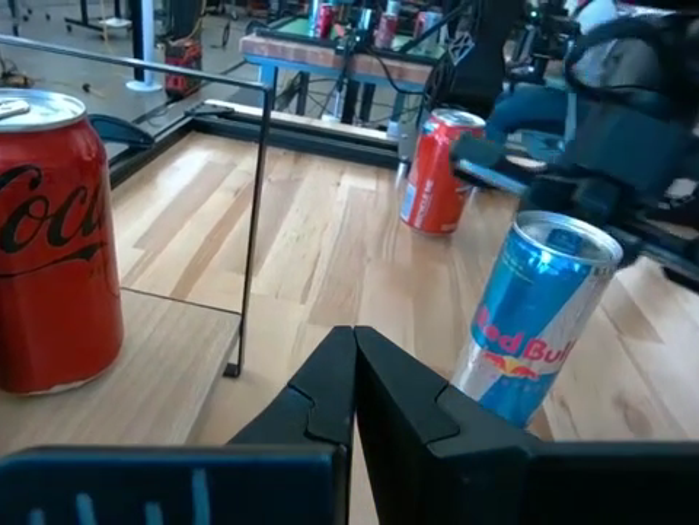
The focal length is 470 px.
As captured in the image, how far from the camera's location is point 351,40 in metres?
1.61

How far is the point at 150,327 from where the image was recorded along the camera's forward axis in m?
0.26

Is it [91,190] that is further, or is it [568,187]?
[568,187]

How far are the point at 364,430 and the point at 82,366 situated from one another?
0.548 ft

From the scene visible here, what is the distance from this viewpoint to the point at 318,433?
0.06 metres

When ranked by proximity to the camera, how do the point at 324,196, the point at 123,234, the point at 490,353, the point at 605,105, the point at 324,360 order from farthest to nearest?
the point at 324,196
the point at 123,234
the point at 605,105
the point at 490,353
the point at 324,360

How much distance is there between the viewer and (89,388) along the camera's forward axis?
0.21 m

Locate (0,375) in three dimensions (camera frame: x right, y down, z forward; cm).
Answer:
(-15.0, 4.9, 19.0)

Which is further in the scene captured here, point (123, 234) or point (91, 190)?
point (123, 234)

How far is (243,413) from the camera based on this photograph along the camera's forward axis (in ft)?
0.91

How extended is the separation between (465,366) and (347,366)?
0.20 meters

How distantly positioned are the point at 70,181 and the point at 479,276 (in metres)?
0.38

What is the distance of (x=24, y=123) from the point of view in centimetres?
15.6

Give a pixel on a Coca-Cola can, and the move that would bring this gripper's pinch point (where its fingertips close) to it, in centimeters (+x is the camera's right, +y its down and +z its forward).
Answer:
(25,235), offset (-11.7, -3.0, 5.0)

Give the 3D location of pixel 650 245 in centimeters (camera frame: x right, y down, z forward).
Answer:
(17.2, -1.0, 28.4)

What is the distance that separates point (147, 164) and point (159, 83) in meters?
3.98

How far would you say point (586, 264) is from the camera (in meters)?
0.22

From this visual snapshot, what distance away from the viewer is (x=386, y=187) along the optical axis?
24.50 inches
